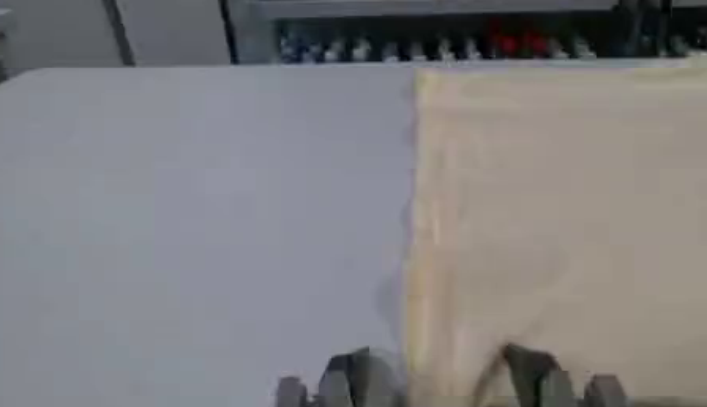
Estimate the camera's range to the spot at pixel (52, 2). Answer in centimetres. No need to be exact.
196 cm
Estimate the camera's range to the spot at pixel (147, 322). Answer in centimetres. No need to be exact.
27 cm
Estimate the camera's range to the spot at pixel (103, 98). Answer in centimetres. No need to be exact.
57 cm
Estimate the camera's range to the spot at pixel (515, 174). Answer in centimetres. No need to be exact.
37 cm
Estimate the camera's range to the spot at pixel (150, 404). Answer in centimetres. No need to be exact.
23 cm
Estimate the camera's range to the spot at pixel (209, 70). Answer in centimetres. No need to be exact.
64 cm
